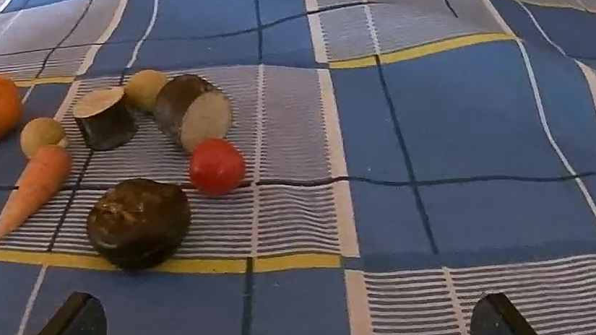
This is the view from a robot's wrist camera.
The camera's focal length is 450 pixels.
(1) Planning a pinch grasp on the red tomato: how wide is it (centimeters)? Just the number.
Solution: 2.5
(2) camera to the red tomato distance pls
[centimeters] Just the number.
Solution: 19.6
(3) I'd like the distance from the camera to the carrot. [centimeters] Just the number.
Solution: 20.3
